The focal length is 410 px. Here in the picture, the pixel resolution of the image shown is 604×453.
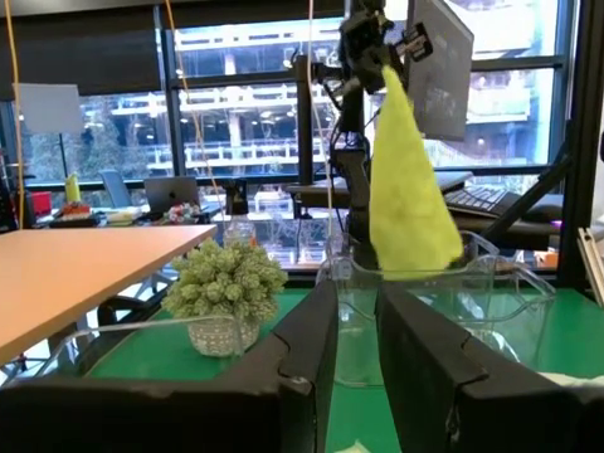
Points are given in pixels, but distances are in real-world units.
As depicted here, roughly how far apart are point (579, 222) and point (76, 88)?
333.2 centimetres

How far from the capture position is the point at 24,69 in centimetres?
330.6

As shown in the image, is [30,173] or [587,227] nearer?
[587,227]

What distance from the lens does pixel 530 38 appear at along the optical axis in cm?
302.9

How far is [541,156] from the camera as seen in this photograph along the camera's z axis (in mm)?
3204

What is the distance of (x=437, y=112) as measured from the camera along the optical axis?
46.98 inches

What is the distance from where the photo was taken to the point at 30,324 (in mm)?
634

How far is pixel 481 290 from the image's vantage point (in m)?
0.582

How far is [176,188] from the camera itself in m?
2.520

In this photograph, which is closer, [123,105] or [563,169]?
[563,169]

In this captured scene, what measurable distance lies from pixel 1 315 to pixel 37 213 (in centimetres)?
231.4

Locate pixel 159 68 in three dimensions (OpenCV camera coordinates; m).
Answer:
(-1.127, -1.245, 3.226)

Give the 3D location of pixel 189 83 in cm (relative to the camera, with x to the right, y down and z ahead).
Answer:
(-90.3, -114.5, 328.2)

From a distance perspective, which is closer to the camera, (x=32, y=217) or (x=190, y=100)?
(x=32, y=217)

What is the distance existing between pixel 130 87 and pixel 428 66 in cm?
285.1

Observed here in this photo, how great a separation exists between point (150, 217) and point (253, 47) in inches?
64.21

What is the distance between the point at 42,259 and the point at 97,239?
9.36 inches

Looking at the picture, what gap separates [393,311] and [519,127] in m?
3.619

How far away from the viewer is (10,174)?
2.313 meters

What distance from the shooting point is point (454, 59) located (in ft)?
4.202

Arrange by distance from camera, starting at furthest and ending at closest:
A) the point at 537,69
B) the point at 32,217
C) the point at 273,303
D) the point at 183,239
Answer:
the point at 537,69
the point at 32,217
the point at 183,239
the point at 273,303

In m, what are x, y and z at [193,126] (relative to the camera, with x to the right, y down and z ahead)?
(-0.884, -0.812, 3.326)

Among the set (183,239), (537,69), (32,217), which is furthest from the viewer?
(537,69)
